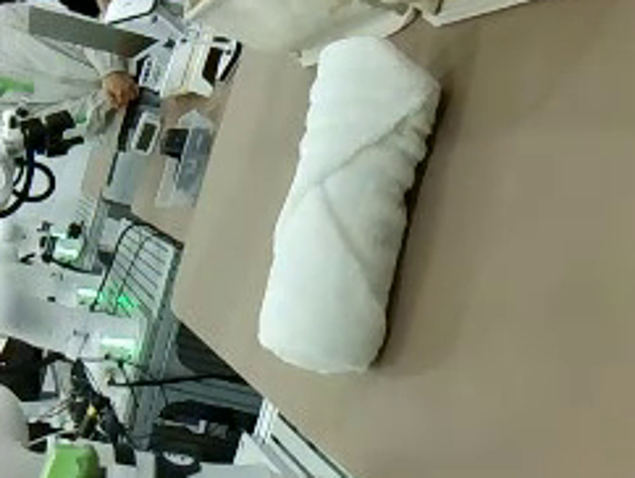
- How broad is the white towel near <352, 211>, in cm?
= 8.0
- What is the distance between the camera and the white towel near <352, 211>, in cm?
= 59.2
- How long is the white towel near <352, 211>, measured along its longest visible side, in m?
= 0.216
